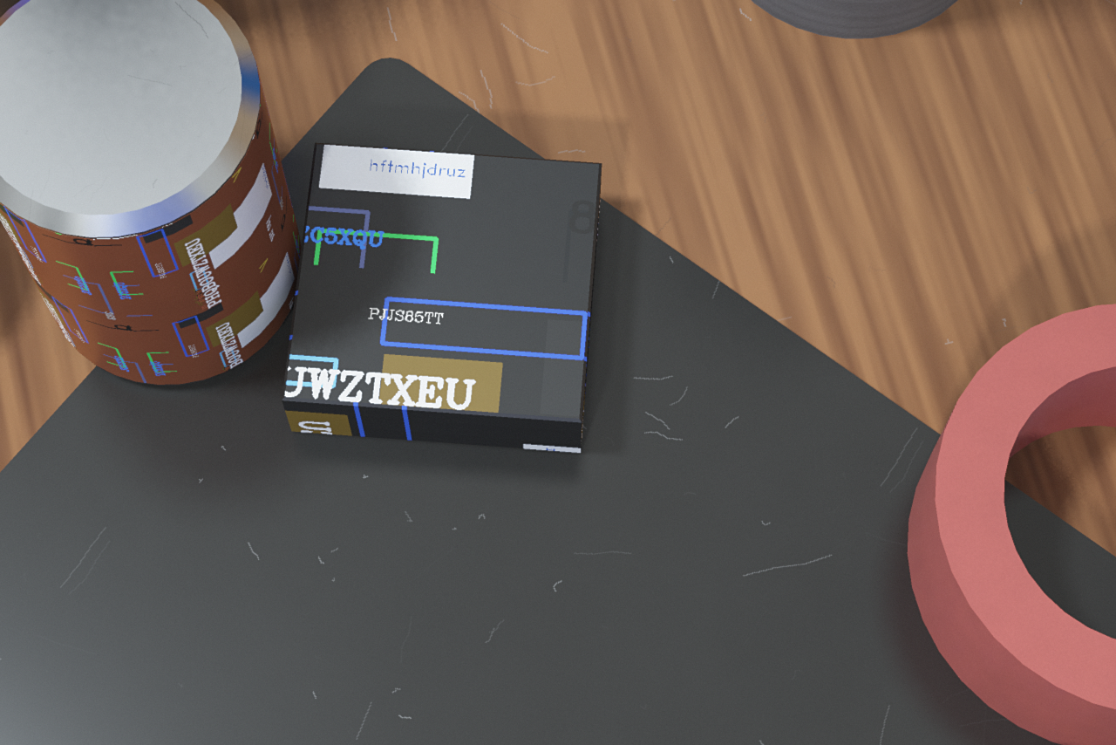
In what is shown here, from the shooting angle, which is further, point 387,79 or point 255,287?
point 387,79

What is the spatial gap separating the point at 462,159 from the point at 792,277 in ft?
0.334

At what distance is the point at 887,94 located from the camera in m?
0.676

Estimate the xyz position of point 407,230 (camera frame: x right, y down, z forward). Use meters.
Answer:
(-0.042, -0.040, 0.629)

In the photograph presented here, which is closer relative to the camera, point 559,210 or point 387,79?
point 559,210

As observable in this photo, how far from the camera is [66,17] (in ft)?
1.831

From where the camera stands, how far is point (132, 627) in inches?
24.26

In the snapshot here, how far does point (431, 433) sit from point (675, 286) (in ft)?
0.278

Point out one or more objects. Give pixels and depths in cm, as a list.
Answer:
- box (444,297): 62.2 cm

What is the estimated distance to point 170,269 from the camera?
0.565 metres

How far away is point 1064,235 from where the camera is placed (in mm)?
659

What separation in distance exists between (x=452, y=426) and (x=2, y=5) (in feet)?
0.620

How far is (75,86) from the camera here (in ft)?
1.809

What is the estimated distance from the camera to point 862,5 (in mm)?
664

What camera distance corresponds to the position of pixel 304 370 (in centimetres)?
61.4

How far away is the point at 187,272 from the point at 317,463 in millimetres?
85

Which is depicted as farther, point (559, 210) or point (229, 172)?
point (559, 210)

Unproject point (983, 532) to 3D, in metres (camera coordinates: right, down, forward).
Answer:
(0.109, 0.041, 0.577)
